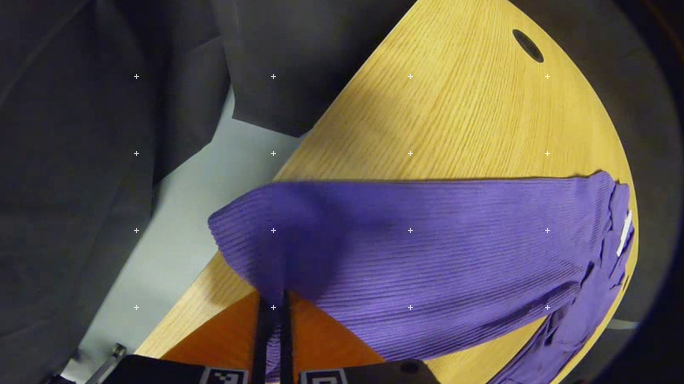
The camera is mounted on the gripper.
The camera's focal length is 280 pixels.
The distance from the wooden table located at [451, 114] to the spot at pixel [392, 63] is five centimetres.
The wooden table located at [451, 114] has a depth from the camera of seventeen centimetres.
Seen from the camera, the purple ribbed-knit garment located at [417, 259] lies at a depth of fifteen centimetres.
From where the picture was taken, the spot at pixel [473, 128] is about seventeen centimetres away.
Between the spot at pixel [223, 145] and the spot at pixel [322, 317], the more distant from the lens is the spot at pixel [223, 145].
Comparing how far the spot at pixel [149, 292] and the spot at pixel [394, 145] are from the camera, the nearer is the spot at pixel [394, 145].
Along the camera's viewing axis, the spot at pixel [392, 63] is sixteen centimetres out.
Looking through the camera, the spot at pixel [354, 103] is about fifteen centimetres away.
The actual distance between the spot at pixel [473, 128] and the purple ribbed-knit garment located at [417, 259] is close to eleven centimetres.
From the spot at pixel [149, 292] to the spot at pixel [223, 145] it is seventy centimetres.
